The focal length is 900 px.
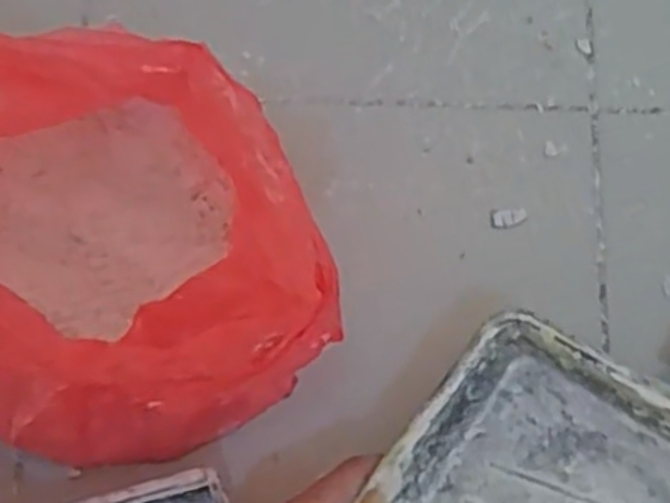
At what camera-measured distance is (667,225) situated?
494 mm

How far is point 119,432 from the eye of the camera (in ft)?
1.478

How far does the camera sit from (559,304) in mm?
484

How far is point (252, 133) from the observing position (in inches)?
15.60

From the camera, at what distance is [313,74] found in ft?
1.719

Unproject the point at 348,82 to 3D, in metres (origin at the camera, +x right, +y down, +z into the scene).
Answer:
(0.009, -0.099, 0.521)

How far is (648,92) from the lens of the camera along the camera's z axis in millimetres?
512

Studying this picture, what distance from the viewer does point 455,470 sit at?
1.377ft

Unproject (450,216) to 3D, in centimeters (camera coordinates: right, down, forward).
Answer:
(6.6, -2.0, 50.1)

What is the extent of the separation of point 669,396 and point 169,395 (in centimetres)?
21.1

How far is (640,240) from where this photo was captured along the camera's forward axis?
1.615 ft

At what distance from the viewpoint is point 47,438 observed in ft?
1.472

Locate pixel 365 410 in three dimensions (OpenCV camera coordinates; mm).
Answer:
(17, 84, 484)
